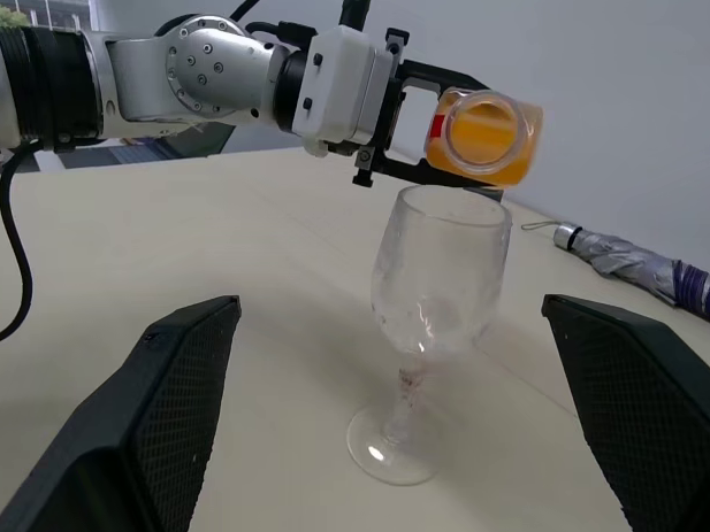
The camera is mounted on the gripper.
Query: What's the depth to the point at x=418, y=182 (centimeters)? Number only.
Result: 26.6
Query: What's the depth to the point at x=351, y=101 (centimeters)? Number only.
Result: 20.6
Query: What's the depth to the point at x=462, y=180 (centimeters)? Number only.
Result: 26.0
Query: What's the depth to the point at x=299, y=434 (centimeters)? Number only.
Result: 30.9
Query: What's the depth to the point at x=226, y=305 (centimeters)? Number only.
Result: 9.6
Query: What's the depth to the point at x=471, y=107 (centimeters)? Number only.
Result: 22.5
